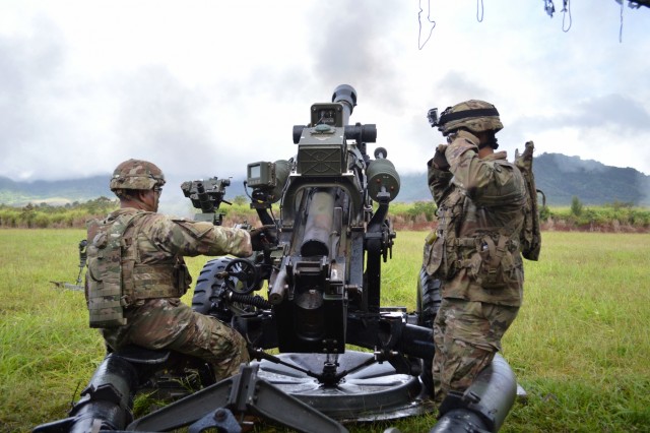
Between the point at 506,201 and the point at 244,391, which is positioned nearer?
the point at 244,391

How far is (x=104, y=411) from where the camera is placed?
342 centimetres

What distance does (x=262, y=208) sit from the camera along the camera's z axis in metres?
4.96

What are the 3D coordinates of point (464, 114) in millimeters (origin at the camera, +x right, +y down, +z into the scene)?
(839, -613, 3844)

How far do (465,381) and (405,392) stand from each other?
1.43m

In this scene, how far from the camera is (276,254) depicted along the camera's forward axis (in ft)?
14.1

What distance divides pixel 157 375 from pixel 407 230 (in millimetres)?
23221

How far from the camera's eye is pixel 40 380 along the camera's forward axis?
17.3ft

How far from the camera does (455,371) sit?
366cm

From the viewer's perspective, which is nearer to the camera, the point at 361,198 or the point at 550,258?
the point at 361,198

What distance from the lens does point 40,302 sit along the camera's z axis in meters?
8.43

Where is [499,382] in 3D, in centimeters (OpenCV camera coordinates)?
(92, 88, 339)

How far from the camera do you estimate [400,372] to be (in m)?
5.17

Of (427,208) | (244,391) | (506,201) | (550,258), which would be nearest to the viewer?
(244,391)

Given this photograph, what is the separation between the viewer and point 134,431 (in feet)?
8.80

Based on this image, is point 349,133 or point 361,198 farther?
point 349,133

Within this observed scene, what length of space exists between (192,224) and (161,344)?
0.79 m

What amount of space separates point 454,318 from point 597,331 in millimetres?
3787

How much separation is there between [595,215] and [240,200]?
15640mm

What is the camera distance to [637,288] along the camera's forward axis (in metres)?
9.38

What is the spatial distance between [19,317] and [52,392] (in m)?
2.26

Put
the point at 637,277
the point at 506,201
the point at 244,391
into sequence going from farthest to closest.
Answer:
the point at 637,277 > the point at 506,201 > the point at 244,391

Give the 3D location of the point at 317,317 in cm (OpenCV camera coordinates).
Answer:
(-5, 68, 429)
